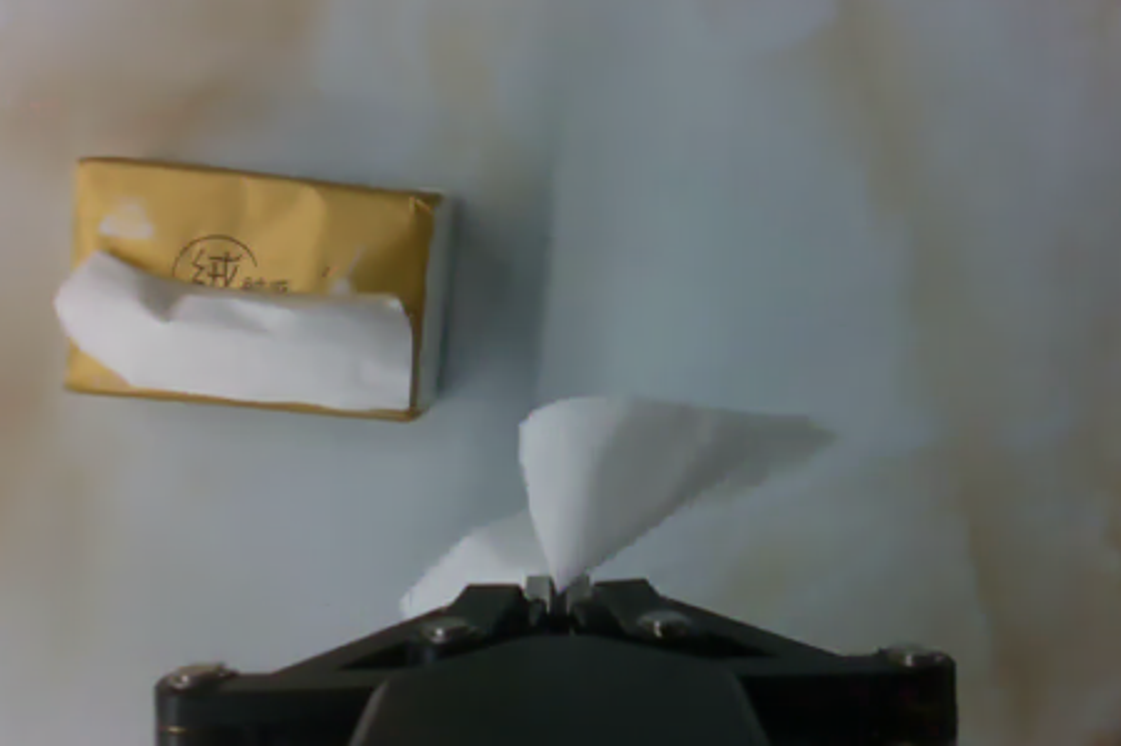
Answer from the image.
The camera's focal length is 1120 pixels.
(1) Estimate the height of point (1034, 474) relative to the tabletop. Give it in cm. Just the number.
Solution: 0.0
